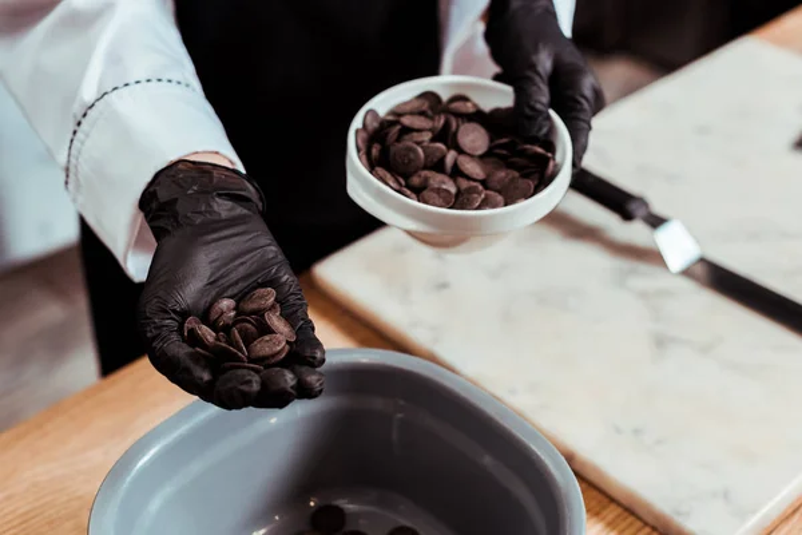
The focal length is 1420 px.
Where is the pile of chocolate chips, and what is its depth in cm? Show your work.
Location: (453, 154)
Edge pixels: (357, 135), (555, 173)
Apparent size = √((555 - 357)² + (173 - 135)²) = 202 px
True size ≈ 14.2 cm
Distance from the camera = focal length · true size / apparent size = 1420 · 14.2 / 202 = 99.8 cm
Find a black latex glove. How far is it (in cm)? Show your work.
Location: (210, 273)
Edge pixels: (194, 163), (234, 407)
Apparent size = √((234 - 194)² + (407 - 163)²) = 247 px
True size ≈ 15.8 cm
Distance from the camera = focal length · true size / apparent size = 1420 · 15.8 / 247 = 90.8 cm
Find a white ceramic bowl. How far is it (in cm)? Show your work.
Location: (445, 218)
Edge pixels: (346, 162), (566, 189)
Apparent size = √((566 - 346)² + (189 - 162)²) = 222 px
True size ≈ 15.0 cm
Distance from the camera = focal length · true size / apparent size = 1420 · 15.0 / 222 = 95.9 cm
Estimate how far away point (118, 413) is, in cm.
97.4
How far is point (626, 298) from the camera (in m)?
1.06
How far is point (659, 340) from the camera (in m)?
1.02
